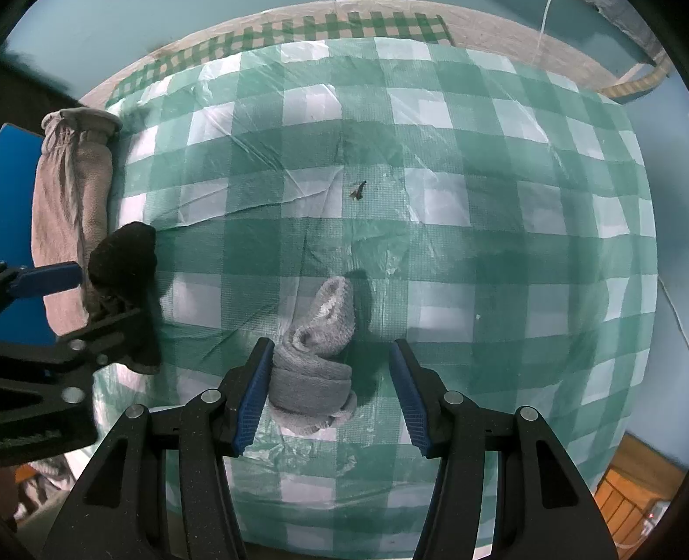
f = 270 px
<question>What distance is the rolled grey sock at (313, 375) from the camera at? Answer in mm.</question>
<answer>~105 mm.</answer>
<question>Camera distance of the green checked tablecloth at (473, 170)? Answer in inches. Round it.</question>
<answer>~5 in.</answer>
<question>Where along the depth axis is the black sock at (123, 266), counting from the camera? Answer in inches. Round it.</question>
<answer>~4 in.</answer>
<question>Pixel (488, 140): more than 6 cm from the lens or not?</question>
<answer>Yes.</answer>
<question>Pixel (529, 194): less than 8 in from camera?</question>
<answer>Yes.</answer>
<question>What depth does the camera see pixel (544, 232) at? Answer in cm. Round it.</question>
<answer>~12 cm.</answer>
